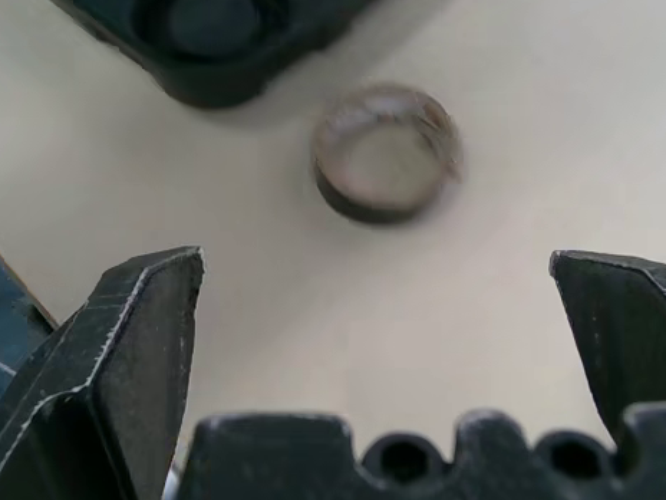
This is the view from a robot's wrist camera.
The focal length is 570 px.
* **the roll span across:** 6 cm
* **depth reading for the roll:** 21 cm
